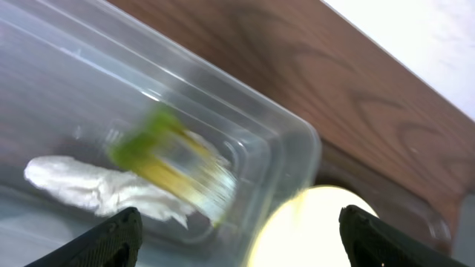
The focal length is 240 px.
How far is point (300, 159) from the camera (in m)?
0.28
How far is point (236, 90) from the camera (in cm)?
26.5
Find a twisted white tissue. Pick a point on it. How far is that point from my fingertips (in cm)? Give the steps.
Where the fingertips would meet: at (236, 219), depth ≈ 9.5 cm
Twisted white tissue: at (94, 188), depth ≈ 17.7 cm
Forward = object depth − fingertip depth = 17.7 − 9.5 = 8.2 cm
Right of the fingertips ≈ -10.6 cm
Down from the fingertips ≈ 0.7 cm
Total distance = √(forward² + right² + down²) = √(8.2² + (-10.6)² + 0.7²) = 13.4 cm
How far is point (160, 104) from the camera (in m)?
0.23
